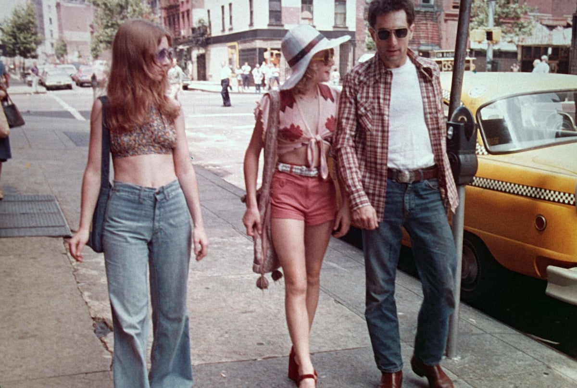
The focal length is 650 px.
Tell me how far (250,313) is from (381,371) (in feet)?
4.25

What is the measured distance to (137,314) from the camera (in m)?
2.82

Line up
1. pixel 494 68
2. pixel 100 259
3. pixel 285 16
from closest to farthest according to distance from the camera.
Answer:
pixel 100 259 < pixel 494 68 < pixel 285 16

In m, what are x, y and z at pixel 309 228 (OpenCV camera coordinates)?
(0.10, 0.17, 3.26)

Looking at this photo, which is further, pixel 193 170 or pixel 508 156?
pixel 508 156

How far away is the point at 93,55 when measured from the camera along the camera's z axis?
71.3 metres

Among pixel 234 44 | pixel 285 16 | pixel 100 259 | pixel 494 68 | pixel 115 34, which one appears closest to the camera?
pixel 115 34

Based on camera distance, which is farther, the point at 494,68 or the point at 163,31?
the point at 494,68

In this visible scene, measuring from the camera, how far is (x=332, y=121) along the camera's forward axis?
3.27 metres

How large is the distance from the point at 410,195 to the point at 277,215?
66 cm

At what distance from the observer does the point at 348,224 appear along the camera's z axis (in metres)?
3.32

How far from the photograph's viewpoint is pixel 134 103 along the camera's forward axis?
272 centimetres

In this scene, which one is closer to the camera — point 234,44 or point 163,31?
point 163,31

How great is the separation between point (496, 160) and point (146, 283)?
9.64 ft

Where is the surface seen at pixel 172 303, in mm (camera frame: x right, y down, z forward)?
(-520, 491, 2926)

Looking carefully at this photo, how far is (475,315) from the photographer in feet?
15.2

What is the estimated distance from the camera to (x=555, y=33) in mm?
7988

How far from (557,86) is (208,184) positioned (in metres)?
5.60

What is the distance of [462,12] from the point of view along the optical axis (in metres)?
3.62

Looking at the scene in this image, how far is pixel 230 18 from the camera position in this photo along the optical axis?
3569 cm

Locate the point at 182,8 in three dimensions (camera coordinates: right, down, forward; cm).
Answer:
(-952, -1666, 5841)

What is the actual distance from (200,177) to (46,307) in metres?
6.09

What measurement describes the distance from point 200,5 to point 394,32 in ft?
177
